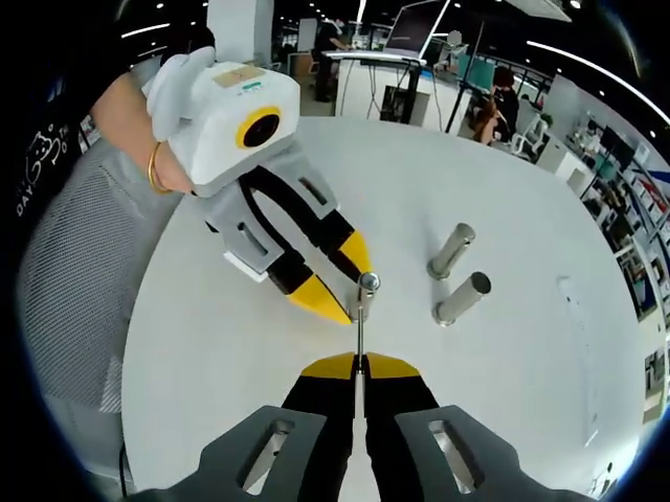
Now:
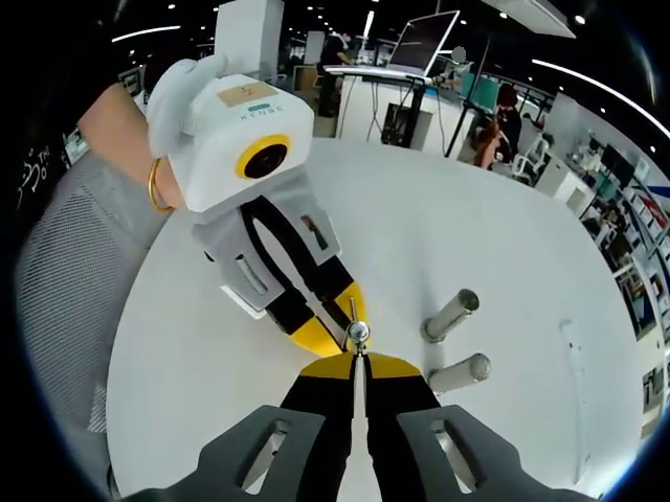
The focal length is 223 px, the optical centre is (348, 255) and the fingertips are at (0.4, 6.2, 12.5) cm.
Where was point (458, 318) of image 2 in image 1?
[457, 250]
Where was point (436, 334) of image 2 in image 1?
[440, 270]
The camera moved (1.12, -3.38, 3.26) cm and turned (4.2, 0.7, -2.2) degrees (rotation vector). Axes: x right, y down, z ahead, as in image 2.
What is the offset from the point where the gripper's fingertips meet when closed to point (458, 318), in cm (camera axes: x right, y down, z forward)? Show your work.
Match in image 1: (457, 250)
Lens distortion: too large to triangulate
Depth ≈ 14.7 cm
Right of the camera ≈ 8.1 cm
Down from the camera ≈ 4.7 cm
Offset = (right, down, depth) - fingertips = (8.1, 4.7, 14.7) - (0.4, 6.2, 12.5) = (7.7, -1.5, 2.2) cm
Would closing now pinch that exact spot? no
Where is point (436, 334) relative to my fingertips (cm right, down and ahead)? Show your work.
Match in image 1: (440, 270)
Lens distortion: too large to triangulate
Depth ≈ 17.3 cm
Right of the camera ≈ 7.5 cm
Down from the camera ≈ 6.8 cm
Offset = (right, down, depth) - fingertips = (7.5, 6.8, 17.3) - (0.4, 6.2, 12.5) = (7.1, 0.6, 4.8) cm
Would closing now pinch that exact spot? no
